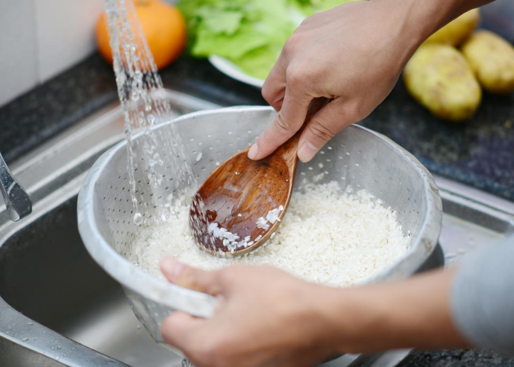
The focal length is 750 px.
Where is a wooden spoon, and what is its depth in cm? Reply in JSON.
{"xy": [246, 198], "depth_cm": 54.0}
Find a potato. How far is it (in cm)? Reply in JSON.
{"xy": [443, 82], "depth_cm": 65.6}
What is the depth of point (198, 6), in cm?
76.3
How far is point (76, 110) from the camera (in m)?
0.660
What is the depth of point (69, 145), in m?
0.626
